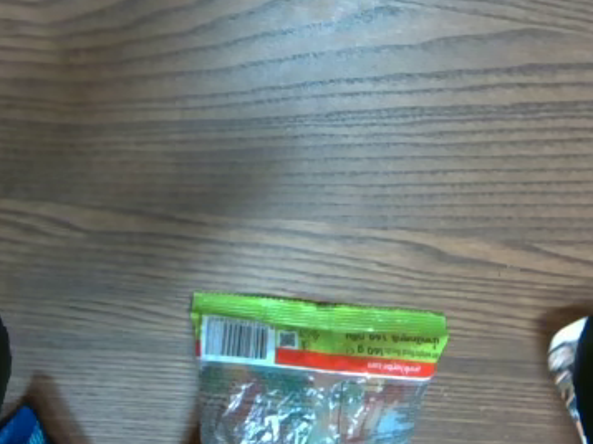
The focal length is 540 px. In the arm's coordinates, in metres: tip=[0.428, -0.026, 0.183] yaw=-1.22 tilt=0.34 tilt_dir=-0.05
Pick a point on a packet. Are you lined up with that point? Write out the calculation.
Packet: pixel (317, 368)
Where the gripper would land: (232, 165)
Error right in the image ≈ 0.042 m
Error up in the image ≈ -0.101 m
Image right, in the arm's axes = (cos(yaw), sin(yaw)) = (cos(-1.22), sin(-1.22)) = (0.344, -0.939)
Image up, in the arm's axes = (-sin(yaw), cos(yaw)) = (0.939, 0.344)
Move = error right · image right + error up · image up = 0.042 · (0.344, -0.939) + (-0.101) · (0.939, 0.344) = (-0.080, -0.074) m
New position = tip + move = (0.428, -0.026) + (-0.080, -0.074) = (0.348, -0.100) m
Distance to move = √((-0.080)² + (-0.074)²) = 0.109 m
Lined up (within 0.02 m)? 0.109 ≥ 0.02, so no
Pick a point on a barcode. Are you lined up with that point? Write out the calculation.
Barcode: pixel (236, 340)
Where the gripper would land: (232, 165)
Error right in the image ≈ 0.001 m
Error up in the image ≈ -0.088 m
Image right, in the arm's axes = (cos(yaw), sin(yaw)) = (cos(-1.22), sin(-1.22)) = (0.344, -0.939)
Image up, in the arm's axes = (-sin(yaw), cos(yaw)) = (0.939, 0.344)
Move = error right · image right + error up · image up = 0.001 · (0.344, -0.939) + (-0.088) · (0.939, 0.344) = (-0.082, -0.031) m
New position = tip + move = (0.428, -0.026) + (-0.082, -0.031) = (0.346, -0.057) m
Distance to move = √((-0.082)² + (-0.031)²) = 0.088 m
Lined up (within 0.02 m)? 0.088 ≥ 0.02, so no
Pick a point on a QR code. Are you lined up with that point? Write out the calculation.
QR code: pixel (287, 335)
Where the gripper would land: (232, 165)
Error right in the image ≈ 0.028 m
Error up in the image ≈ -0.088 m
Image right, in the arm's axes = (cos(yaw), sin(yaw)) = (cos(-1.22), sin(-1.22)) = (0.344, -0.939)
Image up, in the arm's axes = (-sin(yaw), cos(yaw)) = (0.939, 0.344)
Move = error right · image right + error up · image up = 0.028 · (0.344, -0.939) + (-0.088) · (0.939, 0.344) = (-0.073, -0.057) m
New position = tip + move = (0.428, -0.026) + (-0.073, -0.057) = (0.355, -0.083) m
Distance to move = √((-0.073)² + (-0.057)²) = 0.093 m
Lined up (within 0.02 m)? 0.093 ≥ 0.02, so no
